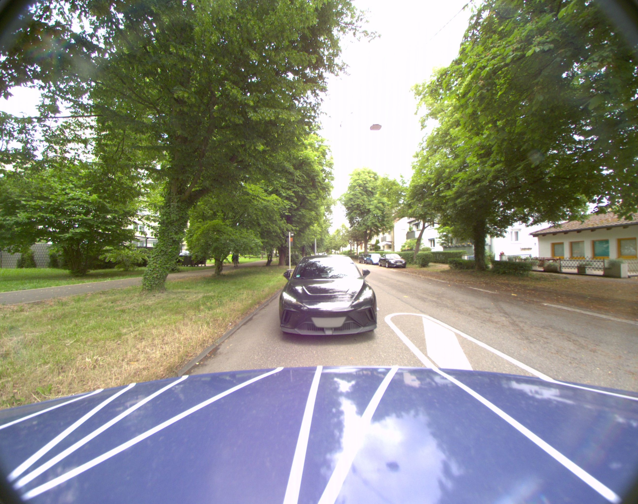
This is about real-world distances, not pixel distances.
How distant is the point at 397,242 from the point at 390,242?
1.35 m

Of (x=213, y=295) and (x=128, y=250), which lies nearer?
(x=213, y=295)

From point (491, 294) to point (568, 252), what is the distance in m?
12.9

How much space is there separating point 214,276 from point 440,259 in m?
23.2

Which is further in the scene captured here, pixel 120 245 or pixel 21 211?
pixel 120 245

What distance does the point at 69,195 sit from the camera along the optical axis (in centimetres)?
1076

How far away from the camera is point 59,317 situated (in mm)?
4992

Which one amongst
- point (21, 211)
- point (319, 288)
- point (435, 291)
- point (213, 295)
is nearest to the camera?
point (319, 288)

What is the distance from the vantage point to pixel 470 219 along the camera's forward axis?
12098mm

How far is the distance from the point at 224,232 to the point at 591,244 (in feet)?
71.9

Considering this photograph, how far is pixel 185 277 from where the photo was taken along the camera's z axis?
13.3 meters

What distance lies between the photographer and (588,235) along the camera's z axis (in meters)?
14.3

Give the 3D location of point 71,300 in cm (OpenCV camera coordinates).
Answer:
(-761, 141, 687)

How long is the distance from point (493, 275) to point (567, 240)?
8233 millimetres

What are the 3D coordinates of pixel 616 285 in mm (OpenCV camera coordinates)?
(12370, 1298, 9349)

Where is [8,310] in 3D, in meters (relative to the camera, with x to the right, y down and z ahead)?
(-8.04, 1.43, 5.77)

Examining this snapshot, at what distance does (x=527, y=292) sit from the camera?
8819mm

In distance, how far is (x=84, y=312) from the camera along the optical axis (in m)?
5.48

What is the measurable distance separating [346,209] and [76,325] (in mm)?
38299

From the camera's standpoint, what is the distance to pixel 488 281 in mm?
11641

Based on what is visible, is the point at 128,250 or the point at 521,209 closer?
the point at 521,209

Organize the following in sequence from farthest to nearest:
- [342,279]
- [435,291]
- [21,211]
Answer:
[21,211] > [435,291] > [342,279]

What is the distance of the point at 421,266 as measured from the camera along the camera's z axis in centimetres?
2074
